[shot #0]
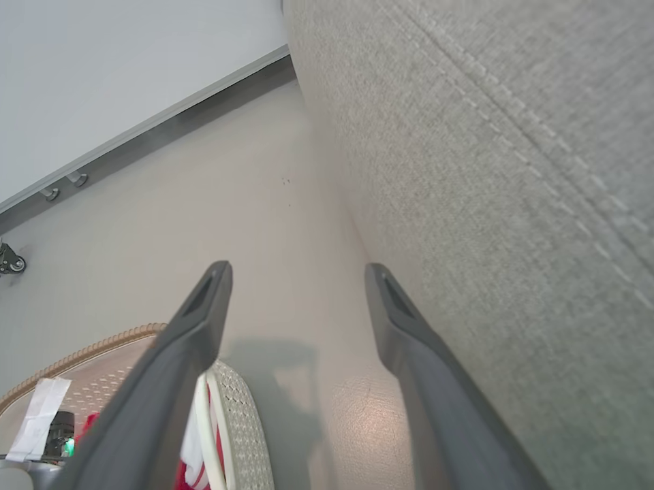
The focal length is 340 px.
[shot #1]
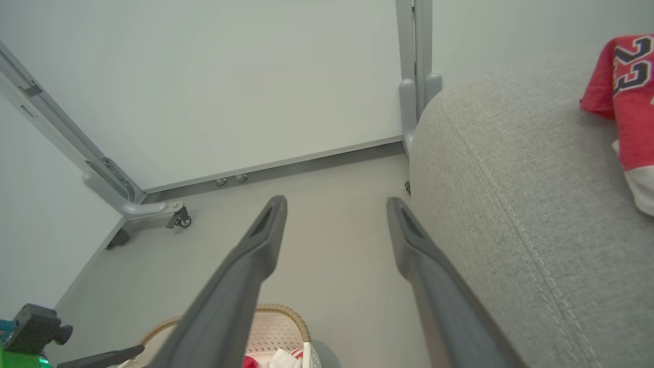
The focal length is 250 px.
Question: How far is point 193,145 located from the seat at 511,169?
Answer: ~81.1 centimeters.

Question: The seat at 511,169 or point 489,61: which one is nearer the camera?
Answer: The seat at 511,169.

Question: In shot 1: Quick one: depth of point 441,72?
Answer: ~61.6 centimeters.

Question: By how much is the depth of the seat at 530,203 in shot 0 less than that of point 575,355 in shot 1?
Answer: 2.4 centimeters.

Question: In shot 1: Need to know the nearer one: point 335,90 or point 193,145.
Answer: Point 335,90.

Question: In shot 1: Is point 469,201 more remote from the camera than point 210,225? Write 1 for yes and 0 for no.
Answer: 0

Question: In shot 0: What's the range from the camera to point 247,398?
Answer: ~33.9 centimeters.

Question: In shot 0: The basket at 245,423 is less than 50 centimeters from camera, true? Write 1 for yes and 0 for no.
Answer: 1

